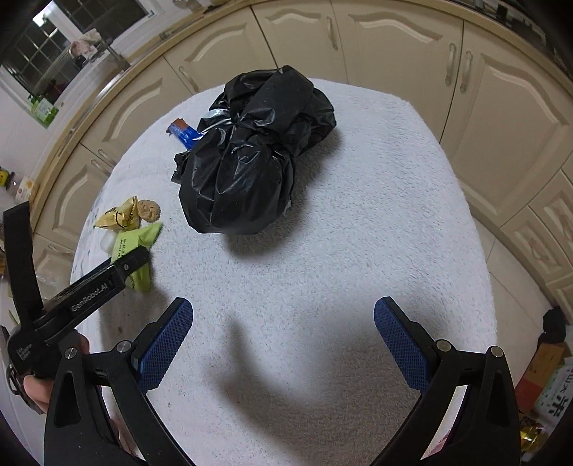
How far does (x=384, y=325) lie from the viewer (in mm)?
93

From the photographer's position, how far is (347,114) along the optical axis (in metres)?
0.17

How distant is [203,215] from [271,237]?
5.8cm

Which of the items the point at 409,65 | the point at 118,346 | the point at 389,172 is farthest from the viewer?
the point at 409,65

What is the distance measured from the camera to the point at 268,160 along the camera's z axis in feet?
0.38

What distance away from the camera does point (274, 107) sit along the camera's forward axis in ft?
0.39

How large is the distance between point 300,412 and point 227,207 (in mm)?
133

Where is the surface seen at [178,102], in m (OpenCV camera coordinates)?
(-0.399, -0.516, 0.682)

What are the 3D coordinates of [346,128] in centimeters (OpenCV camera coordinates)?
(5.6, -9.2, 16.9)

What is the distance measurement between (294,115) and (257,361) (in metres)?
0.16

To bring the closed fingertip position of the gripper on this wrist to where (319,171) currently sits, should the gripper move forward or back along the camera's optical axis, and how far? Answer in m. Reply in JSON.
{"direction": "forward", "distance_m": 0.035}

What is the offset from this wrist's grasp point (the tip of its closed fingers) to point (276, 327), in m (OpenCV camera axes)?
(-0.004, 0.023, 0.005)

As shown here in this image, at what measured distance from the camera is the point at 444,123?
0.49 meters

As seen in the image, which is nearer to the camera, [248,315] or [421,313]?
[421,313]

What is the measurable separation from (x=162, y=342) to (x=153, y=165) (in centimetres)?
25.2

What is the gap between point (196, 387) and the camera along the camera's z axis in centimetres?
13.3

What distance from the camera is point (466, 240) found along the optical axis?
0.10 m

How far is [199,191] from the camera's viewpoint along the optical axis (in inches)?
4.36

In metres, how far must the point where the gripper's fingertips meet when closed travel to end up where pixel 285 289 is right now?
0.01

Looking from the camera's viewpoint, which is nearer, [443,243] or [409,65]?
[443,243]

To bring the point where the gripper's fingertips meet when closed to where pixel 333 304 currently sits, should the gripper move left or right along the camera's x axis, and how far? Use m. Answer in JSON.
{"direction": "right", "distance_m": 0.031}

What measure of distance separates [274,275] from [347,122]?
0.14 m

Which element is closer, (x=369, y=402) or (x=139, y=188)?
(x=369, y=402)

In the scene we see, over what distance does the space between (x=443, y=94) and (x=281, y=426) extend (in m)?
0.76

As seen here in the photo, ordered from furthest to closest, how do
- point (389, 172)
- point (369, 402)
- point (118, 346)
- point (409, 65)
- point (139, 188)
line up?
point (409, 65) > point (139, 188) > point (389, 172) > point (369, 402) > point (118, 346)

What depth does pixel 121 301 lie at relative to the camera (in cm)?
18.9

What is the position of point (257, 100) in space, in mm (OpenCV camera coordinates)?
(-15, -85, 121)
